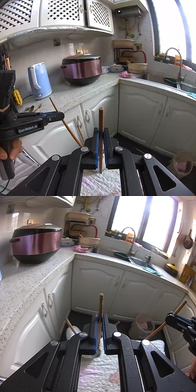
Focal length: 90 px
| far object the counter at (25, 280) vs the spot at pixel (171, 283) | The spot at pixel (171, 283). |
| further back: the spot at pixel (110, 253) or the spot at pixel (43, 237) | The spot at pixel (110, 253). |
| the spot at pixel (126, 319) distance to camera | 44 inches. |
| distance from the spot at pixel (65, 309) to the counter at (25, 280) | 24 inches. |
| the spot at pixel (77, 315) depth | 45 inches. |
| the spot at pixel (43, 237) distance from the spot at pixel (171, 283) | 44 inches. |
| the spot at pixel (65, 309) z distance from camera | 35 inches. |
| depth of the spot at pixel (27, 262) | 16 inches. |
